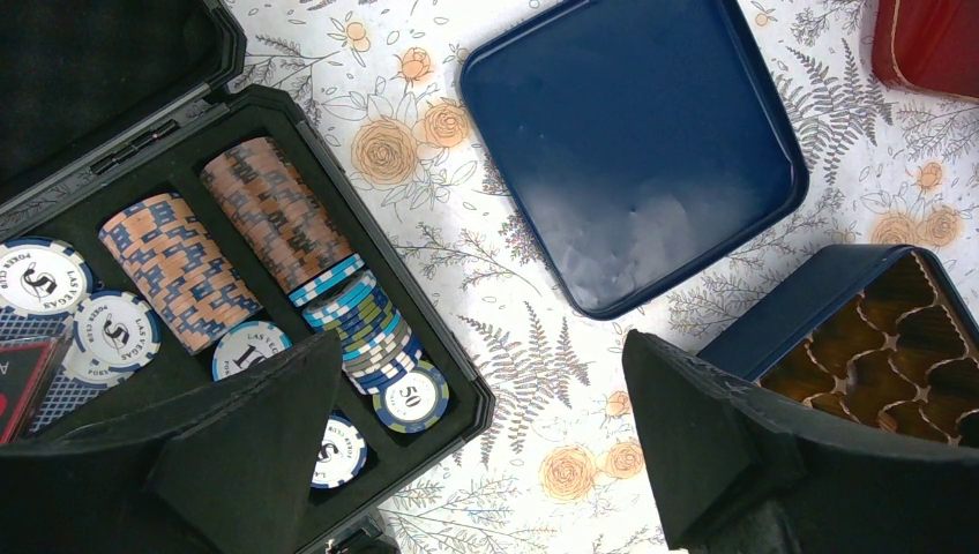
In the picture, do the jaws of the gripper sit to the left or to the right of the poker chip case at pixel <103, 149>? right
Which direction, right or left, gets the blue lid over to the poker chip case at pixel <103, 149>? left
